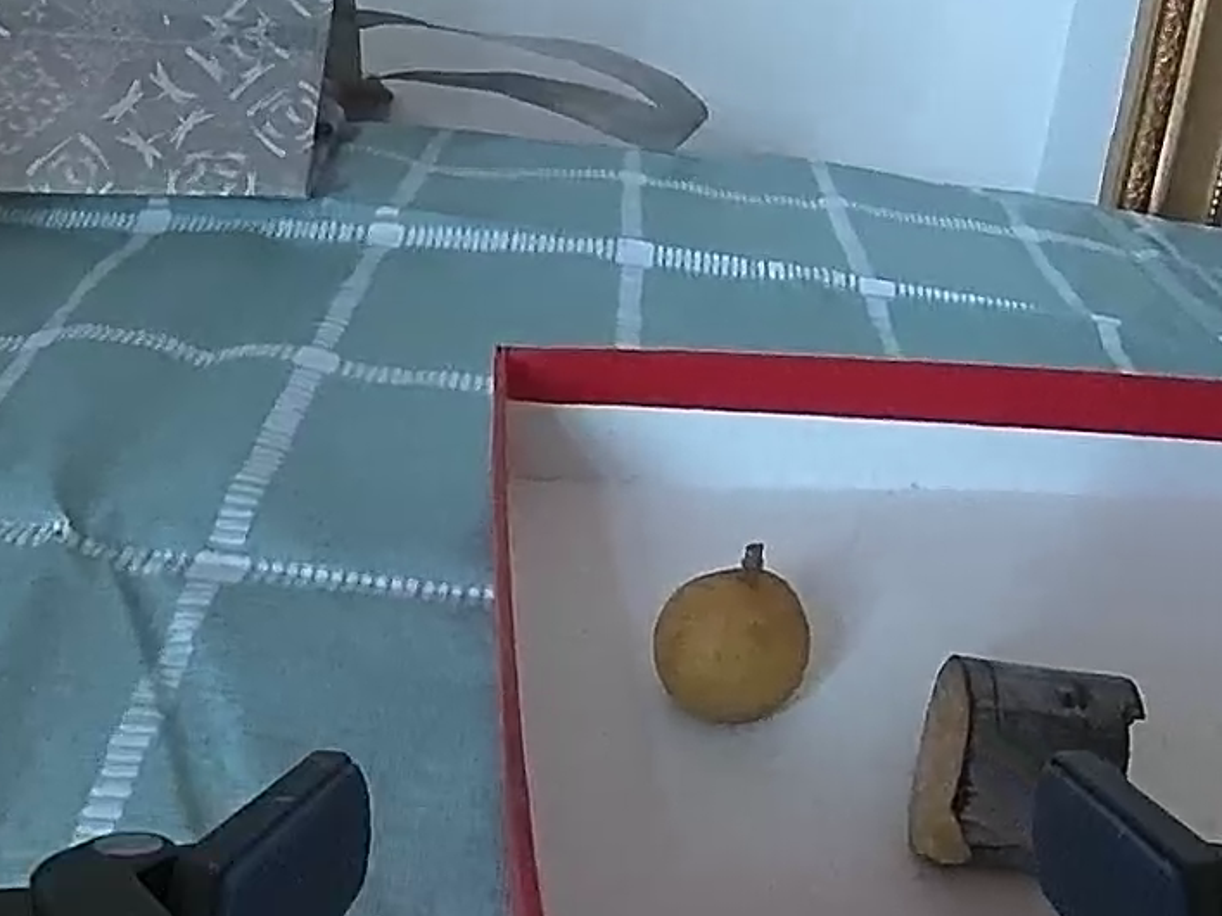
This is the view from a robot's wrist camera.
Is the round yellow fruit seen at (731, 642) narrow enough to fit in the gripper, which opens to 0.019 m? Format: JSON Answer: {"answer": false}
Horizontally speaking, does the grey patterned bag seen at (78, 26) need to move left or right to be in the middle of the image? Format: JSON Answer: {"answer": "right"}
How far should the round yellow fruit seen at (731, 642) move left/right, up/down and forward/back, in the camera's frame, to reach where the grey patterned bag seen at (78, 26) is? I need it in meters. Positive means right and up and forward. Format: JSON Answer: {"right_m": -0.240, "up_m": 0.198, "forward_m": 0.189}
